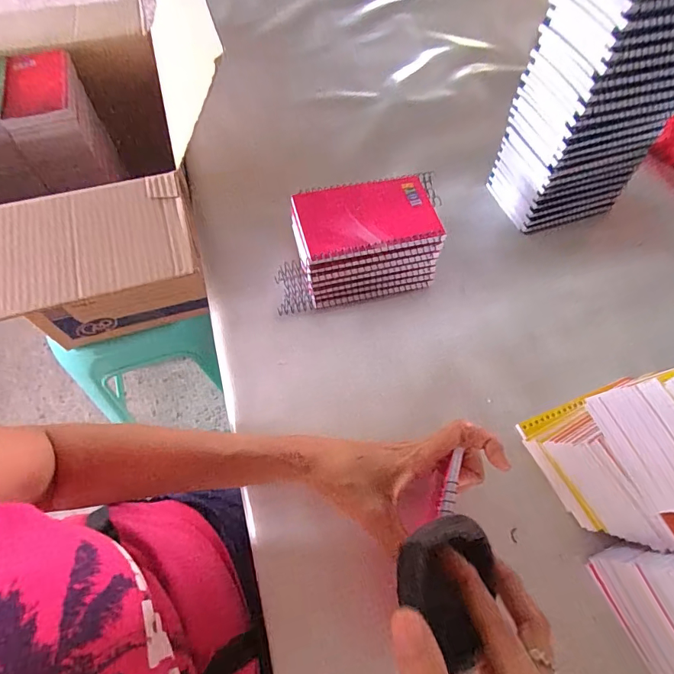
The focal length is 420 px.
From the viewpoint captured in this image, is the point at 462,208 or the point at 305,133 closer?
the point at 462,208

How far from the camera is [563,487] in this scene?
1.175 ft

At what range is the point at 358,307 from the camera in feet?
1.464

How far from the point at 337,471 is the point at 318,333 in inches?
6.24

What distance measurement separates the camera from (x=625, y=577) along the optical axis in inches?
11.78

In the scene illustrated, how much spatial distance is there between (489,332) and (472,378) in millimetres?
55

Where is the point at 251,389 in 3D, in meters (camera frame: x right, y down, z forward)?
(-0.080, 0.050, 0.401)

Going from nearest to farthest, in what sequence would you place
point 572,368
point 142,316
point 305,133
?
point 572,368 → point 305,133 → point 142,316

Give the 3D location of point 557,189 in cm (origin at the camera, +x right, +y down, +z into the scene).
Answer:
(23.6, -15.7, 44.4)

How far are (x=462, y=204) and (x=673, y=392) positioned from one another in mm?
337

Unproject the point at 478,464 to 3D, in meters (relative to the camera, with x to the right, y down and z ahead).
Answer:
(0.107, 0.096, 0.317)

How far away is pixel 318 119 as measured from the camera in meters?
0.587

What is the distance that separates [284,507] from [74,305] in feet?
1.488

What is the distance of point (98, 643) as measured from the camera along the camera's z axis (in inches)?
8.51

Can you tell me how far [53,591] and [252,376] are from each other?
0.222 meters

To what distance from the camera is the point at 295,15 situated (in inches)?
26.70

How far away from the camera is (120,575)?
0.813 feet

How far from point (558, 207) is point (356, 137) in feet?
0.925

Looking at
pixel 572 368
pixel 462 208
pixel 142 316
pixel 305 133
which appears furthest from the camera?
pixel 142 316

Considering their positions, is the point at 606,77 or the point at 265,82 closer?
the point at 606,77

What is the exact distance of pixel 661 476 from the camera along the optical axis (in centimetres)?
26.4

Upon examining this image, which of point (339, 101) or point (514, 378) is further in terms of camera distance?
point (339, 101)

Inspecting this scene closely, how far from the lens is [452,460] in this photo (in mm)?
298
